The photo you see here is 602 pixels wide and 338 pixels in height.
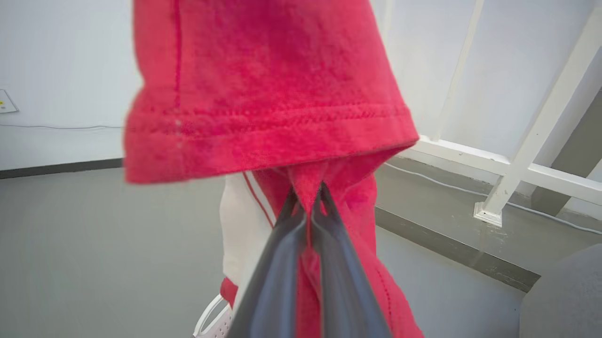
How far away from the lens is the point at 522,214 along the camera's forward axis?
67.0cm

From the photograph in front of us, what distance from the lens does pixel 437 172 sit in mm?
852

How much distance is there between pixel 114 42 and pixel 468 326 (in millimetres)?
1265

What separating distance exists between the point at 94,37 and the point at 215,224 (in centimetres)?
69.8

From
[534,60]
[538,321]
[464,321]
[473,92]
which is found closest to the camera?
[538,321]

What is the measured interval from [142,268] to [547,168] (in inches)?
41.93

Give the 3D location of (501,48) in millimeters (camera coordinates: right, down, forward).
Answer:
(593, -353, 653)

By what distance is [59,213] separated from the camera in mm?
749

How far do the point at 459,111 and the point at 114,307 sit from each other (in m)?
1.156

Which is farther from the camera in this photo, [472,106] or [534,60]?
[472,106]

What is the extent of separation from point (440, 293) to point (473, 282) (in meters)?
0.103

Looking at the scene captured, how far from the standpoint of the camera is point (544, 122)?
49.0 cm

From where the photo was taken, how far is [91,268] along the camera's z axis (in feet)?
1.947

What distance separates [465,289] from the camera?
1.832 feet

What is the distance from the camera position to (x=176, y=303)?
53.0cm

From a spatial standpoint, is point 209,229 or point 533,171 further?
point 209,229

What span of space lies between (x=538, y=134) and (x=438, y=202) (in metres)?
0.303

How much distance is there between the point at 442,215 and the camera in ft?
2.194

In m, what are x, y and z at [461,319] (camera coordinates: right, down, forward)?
(0.364, 0.345, 0.503)

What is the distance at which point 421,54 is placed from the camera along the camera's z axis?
2.576 ft

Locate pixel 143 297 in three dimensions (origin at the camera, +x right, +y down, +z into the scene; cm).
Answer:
(-37.6, 31.2, 53.6)

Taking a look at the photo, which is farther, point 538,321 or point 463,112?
point 463,112

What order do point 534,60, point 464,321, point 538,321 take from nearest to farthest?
point 538,321 < point 464,321 < point 534,60
